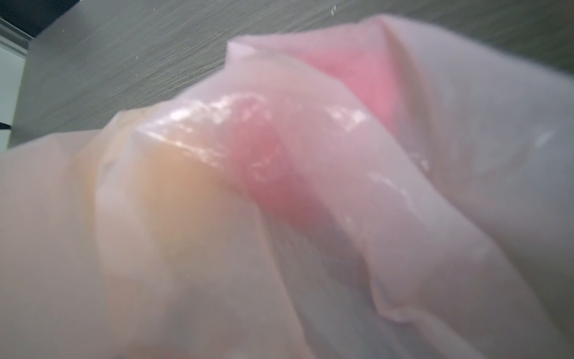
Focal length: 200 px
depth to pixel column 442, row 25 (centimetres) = 11
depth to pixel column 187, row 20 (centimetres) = 19
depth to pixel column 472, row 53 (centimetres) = 10
